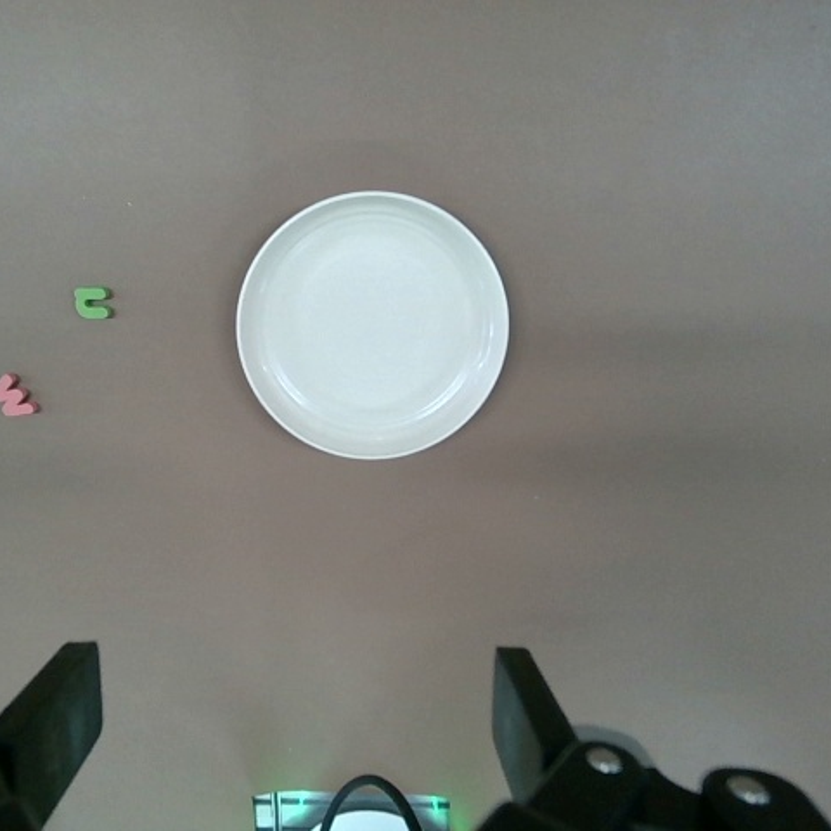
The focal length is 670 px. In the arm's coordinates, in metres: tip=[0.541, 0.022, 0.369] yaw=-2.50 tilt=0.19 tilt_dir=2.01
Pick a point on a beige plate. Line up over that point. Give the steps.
Beige plate: pixel (374, 324)
Where the gripper would land: (346, 352)
Offset right in the picture ≈ 0.021 m
Offset up in the picture ≈ 0.022 m
Picture right, in the arm's axes = (cos(yaw), sin(yaw)) = (cos(-2.50), sin(-2.50)) = (-0.801, -0.598)
Picture up, in the arm's axes = (-sin(yaw), cos(yaw)) = (0.598, -0.801)
Move = offset right · picture right + offset up · picture up = 0.021 · (-0.801, -0.598) + 0.022 · (0.598, -0.801) = (-0.004, -0.030) m
Target = tip + move = (0.541, 0.022) + (-0.004, -0.030) = (0.537, -0.008) m
Distance to move = √((-0.004)² + (-0.030)²) = 0.030 m
Lined up to begin with (within 0.02 m)? 0.030 ≥ 0.02, so no
